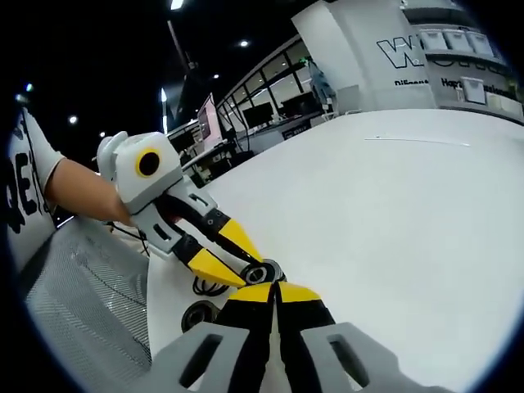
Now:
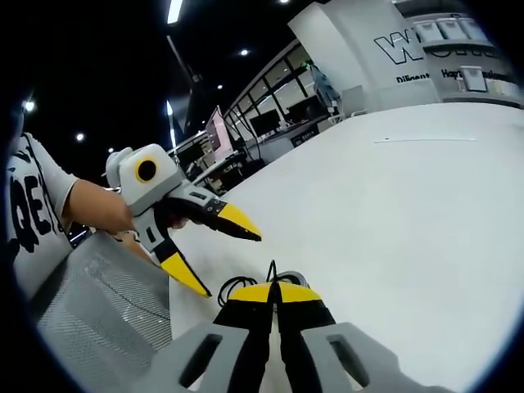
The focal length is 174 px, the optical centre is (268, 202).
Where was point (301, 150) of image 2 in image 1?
[293, 142]
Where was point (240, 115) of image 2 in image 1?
[233, 106]
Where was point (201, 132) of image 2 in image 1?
[193, 120]
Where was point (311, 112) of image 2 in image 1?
[305, 108]
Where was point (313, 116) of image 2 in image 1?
[306, 112]
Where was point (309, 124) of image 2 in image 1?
[302, 120]
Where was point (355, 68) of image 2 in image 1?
[354, 68]
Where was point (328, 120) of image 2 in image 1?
[321, 117]
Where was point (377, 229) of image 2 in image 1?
[360, 223]
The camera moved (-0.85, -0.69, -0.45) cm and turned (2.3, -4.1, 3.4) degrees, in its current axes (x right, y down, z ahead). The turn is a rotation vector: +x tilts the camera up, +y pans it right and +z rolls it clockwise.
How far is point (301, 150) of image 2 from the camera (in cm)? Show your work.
In image 1: (293, 142)
Lens distortion: small
With the camera's turn undone = (293, 142) rotated by (-2.3, 4.1, -3.4) degrees = (302, 147)
Parallax in y = 147 - 150 = -3 px, too small to triangulate
Estimated depth ~ 67.1 cm
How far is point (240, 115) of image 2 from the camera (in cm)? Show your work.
In image 1: (233, 106)
Lens distortion: too large to triangulate
Estimated depth ~ 378.3 cm
